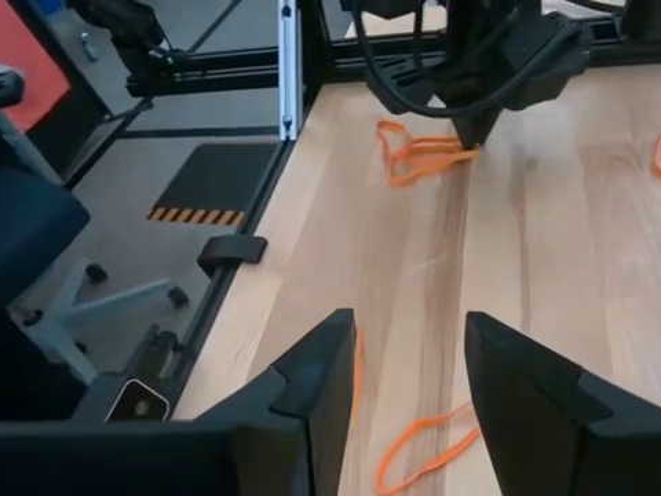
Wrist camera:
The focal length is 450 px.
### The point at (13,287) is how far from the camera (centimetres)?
99.7 cm or so.

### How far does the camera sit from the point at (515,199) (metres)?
Somewhere near 0.358 m.

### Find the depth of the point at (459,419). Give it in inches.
Approximately 10.2 in.

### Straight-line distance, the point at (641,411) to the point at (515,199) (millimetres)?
They're about 326 mm apart.

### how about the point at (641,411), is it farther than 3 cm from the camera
Yes.

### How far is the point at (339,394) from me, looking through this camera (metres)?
Approximately 0.083 m.

